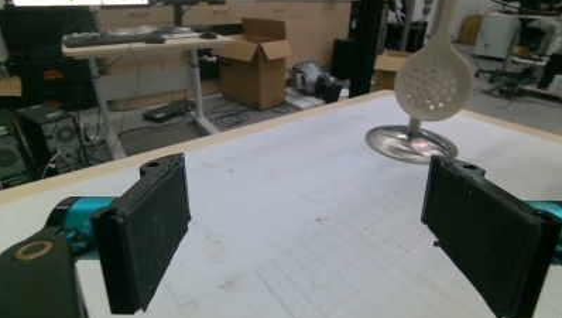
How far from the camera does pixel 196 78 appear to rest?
2.006m

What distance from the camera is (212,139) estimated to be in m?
0.533

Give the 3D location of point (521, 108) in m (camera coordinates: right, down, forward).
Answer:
(2.117, -0.448, 2.710)

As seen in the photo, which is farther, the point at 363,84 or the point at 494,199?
the point at 363,84

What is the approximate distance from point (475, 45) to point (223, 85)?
12.137 ft

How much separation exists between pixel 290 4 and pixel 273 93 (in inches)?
41.94

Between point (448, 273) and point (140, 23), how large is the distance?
248.9cm

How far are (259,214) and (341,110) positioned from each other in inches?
15.19

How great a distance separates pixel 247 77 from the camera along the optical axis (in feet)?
8.062

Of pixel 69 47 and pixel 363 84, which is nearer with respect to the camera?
pixel 69 47

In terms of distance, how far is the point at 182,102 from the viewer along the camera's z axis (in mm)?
2451

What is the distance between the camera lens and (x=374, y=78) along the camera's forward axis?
9.623 ft

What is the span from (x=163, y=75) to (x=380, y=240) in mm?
1923

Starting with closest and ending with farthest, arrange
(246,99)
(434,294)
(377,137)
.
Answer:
(434,294), (377,137), (246,99)

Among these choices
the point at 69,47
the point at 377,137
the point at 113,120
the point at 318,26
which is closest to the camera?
the point at 377,137

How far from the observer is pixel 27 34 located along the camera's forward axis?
1.879m

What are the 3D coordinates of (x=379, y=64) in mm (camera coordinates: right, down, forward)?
(892, -863, 2796)

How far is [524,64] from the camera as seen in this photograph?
3.591m

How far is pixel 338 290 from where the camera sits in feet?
0.884

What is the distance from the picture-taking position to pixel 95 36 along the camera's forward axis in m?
1.518

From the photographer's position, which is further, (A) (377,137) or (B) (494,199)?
(A) (377,137)

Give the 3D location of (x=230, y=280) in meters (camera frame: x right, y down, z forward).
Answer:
(-0.045, 0.109, 0.275)

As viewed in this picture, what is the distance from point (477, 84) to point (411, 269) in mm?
3803
